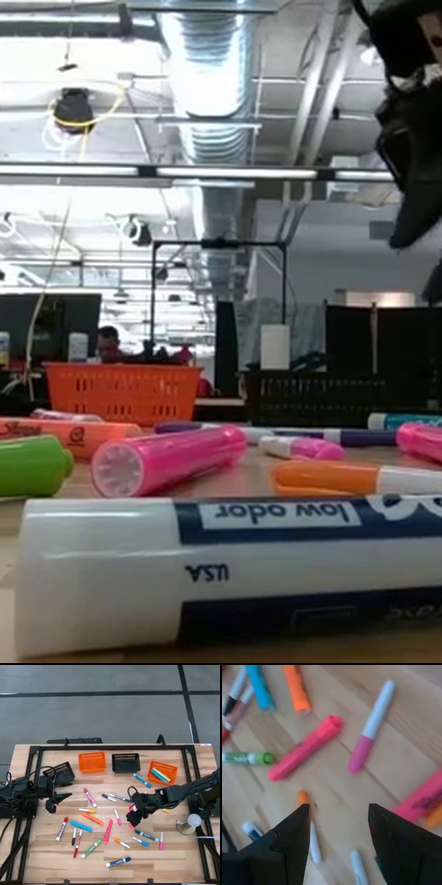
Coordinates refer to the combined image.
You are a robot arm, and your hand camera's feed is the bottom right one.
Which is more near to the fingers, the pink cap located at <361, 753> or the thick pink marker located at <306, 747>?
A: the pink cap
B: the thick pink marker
A: the pink cap
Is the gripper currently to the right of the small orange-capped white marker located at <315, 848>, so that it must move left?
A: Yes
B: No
A: Yes
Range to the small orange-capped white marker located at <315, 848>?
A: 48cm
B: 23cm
B: 23cm
